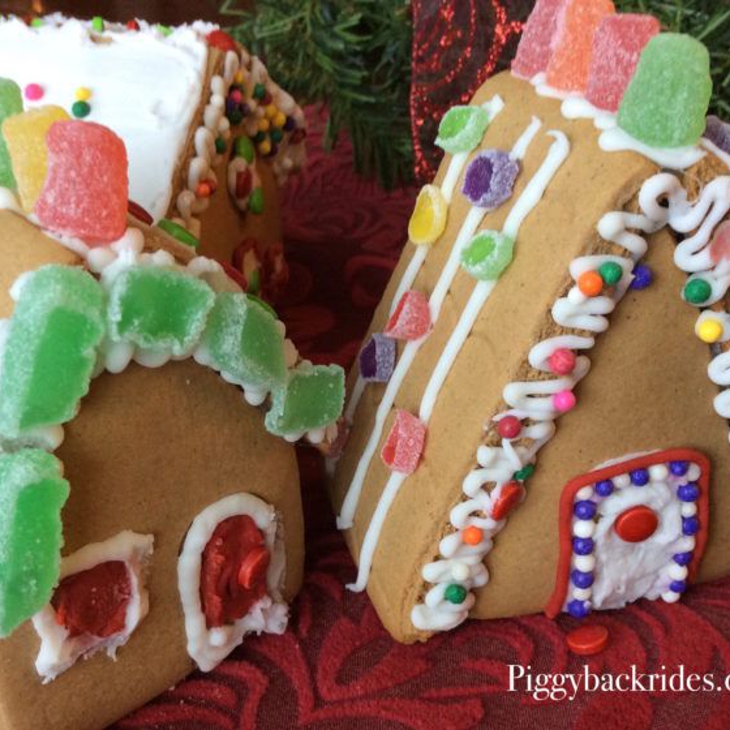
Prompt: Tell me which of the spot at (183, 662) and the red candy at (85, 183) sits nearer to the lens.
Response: The red candy at (85, 183) is nearer the lens.

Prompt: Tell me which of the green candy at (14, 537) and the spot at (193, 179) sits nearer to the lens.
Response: The green candy at (14, 537) is nearer the lens.

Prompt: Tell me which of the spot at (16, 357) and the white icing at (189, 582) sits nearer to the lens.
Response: The spot at (16, 357) is nearer the lens.

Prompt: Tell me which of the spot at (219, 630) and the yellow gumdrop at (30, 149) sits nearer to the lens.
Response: The yellow gumdrop at (30, 149) is nearer the lens.

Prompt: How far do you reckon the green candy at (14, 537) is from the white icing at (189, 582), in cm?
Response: That's roughly 4.5 cm.

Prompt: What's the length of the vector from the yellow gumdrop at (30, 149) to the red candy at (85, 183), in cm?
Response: It's about 1.3 cm.

